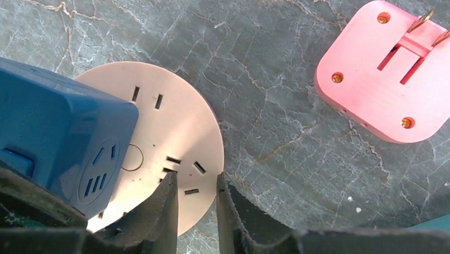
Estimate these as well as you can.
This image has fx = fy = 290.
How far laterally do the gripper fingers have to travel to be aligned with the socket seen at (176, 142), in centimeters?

Left by 1.1 cm

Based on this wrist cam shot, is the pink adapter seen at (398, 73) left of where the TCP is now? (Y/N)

N

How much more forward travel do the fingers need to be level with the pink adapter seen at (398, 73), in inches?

Roughly 1.4 in

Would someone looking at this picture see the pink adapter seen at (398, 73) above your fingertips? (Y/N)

Y

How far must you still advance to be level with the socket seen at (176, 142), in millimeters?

Roughly 15 mm

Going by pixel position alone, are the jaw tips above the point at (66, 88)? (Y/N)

N

